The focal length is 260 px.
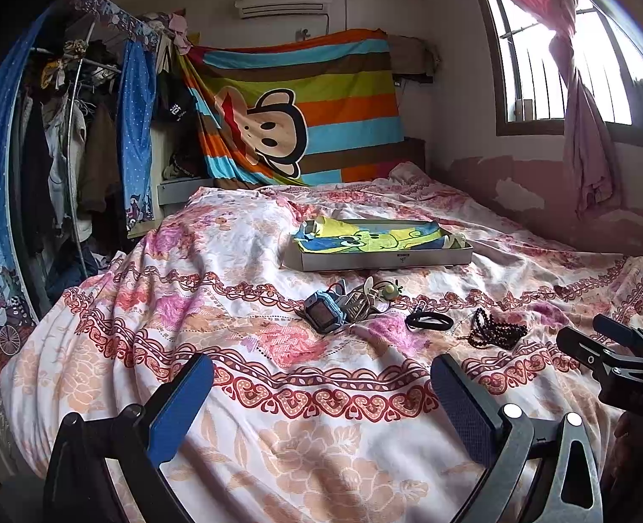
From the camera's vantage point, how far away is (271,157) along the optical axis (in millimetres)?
1654

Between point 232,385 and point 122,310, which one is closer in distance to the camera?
point 232,385

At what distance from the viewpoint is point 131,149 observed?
915 millimetres

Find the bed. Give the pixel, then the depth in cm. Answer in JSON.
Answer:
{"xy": [251, 453], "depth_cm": 12.4}

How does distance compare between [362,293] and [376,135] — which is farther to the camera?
[376,135]

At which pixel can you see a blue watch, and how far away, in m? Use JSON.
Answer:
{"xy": [322, 311], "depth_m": 0.333}

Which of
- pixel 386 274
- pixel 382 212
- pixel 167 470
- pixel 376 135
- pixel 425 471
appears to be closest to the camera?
pixel 167 470

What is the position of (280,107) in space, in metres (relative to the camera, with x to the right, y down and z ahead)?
(-0.282, -1.073, 1.558)

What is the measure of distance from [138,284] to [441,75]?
2292 millimetres

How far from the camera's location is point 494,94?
3.342 ft

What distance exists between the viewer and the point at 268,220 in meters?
0.627

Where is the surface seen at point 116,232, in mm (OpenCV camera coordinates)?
(-1013, -168, 991)

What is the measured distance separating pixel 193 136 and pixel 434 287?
1594 millimetres

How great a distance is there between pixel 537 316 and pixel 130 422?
1.475ft

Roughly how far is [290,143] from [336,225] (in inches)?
50.31

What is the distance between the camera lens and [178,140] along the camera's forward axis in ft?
4.614

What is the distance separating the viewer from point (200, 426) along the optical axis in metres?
0.125

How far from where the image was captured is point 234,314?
0.306m

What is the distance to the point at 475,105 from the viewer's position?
1.215 metres
